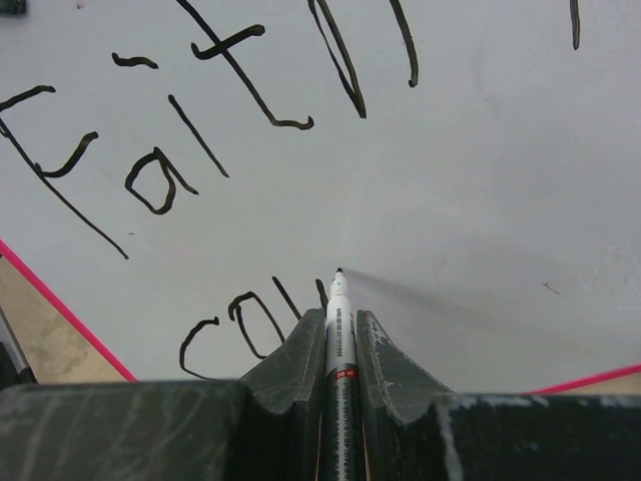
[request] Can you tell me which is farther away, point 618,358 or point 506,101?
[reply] point 618,358
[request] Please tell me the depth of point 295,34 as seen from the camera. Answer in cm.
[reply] 15.9 cm
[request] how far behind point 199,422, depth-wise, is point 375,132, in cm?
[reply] 14.0 cm
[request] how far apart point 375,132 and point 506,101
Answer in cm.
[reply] 5.1 cm
